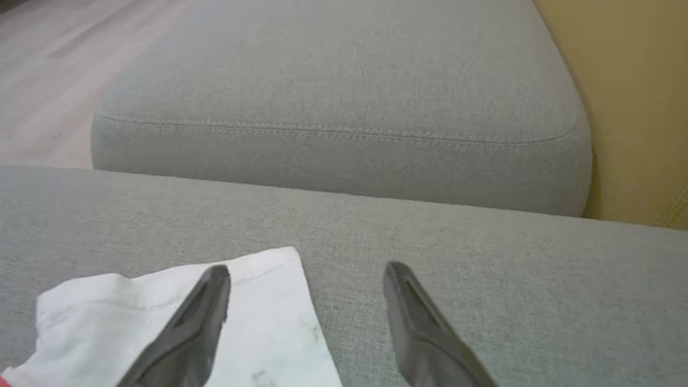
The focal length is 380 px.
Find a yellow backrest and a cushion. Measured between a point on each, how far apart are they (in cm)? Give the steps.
Yellow backrest: pixel (667, 8), depth ≈ 29.6 cm
Cushion: pixel (357, 76), depth ≈ 38.4 cm
Difference in the image plane ≈ 24.6 cm
Depth difference = 38.4 - 29.6 = 8.8 cm
Straight-line distance = √(difference in the image plane² + depth difference²) = √(24.6² + 8.8²) = 26.1 cm
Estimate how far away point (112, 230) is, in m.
0.23
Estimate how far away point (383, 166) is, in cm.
36.1
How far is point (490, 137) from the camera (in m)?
0.34
